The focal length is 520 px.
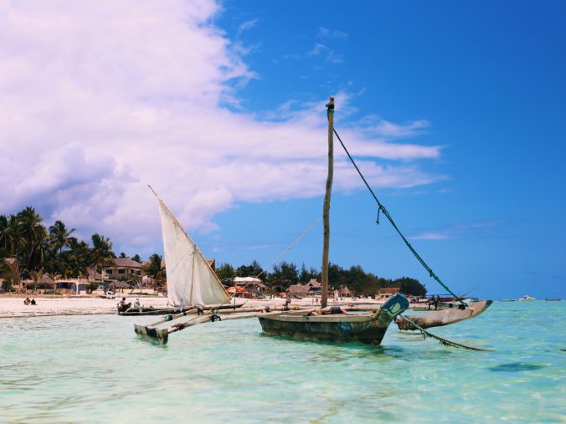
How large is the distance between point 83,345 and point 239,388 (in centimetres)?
1093

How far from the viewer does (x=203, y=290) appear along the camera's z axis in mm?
26649

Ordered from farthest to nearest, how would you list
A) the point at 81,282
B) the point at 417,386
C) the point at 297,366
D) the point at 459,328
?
1. the point at 81,282
2. the point at 459,328
3. the point at 297,366
4. the point at 417,386

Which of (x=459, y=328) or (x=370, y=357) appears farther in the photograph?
(x=459, y=328)

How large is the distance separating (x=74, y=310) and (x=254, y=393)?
3735 centimetres

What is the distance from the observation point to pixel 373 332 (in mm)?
16435

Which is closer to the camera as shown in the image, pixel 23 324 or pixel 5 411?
pixel 5 411

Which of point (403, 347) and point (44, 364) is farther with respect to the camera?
point (403, 347)

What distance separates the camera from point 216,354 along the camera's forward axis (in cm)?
1778

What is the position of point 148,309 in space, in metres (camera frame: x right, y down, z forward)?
(-9.60, 6.99, 37.00)

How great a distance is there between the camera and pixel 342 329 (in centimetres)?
1694

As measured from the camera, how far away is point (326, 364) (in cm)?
1478

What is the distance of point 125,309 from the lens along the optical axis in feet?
123

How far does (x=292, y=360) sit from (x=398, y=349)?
4.47m

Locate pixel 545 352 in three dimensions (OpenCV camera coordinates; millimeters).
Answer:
(9304, 4987, 18513)

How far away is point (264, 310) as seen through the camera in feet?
75.1

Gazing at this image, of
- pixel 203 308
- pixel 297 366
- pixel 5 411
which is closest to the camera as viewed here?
pixel 5 411

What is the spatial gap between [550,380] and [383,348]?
628 cm

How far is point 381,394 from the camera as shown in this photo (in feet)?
35.9

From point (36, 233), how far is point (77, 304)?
28.4 meters

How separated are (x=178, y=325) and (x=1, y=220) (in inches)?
2502

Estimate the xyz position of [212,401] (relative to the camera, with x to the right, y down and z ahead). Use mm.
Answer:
(-1390, 3732, 10190)

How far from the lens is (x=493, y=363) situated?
15.4 metres
